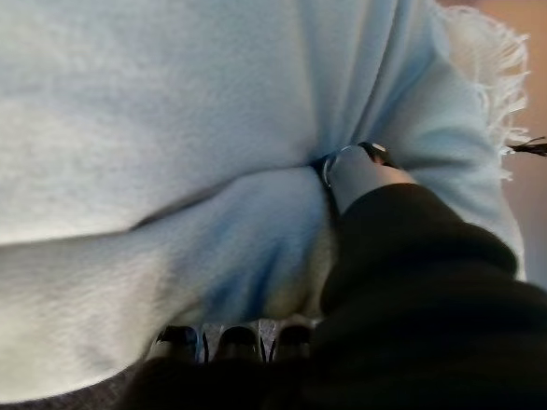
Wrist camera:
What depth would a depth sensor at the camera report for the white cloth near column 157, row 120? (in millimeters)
around 70 millimeters
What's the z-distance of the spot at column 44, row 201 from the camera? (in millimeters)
around 63 millimeters
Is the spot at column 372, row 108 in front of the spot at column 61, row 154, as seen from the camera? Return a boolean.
false
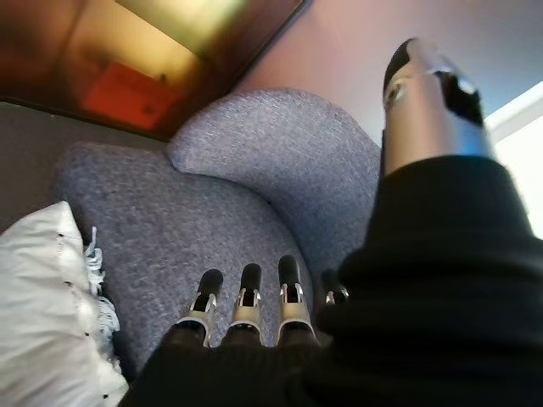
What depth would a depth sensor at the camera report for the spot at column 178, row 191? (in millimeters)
around 568 millimeters
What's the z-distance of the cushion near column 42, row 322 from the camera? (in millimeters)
around 328 millimeters
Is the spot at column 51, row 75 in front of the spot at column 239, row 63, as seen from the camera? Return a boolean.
true
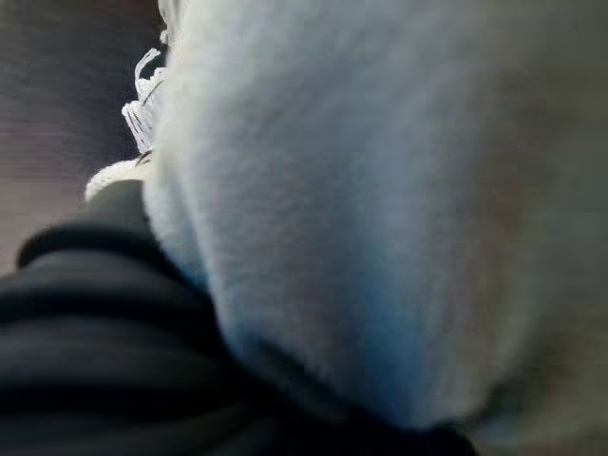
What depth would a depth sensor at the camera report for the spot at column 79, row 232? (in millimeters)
around 53 millimeters
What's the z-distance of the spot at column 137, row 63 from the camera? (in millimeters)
around 627 millimeters
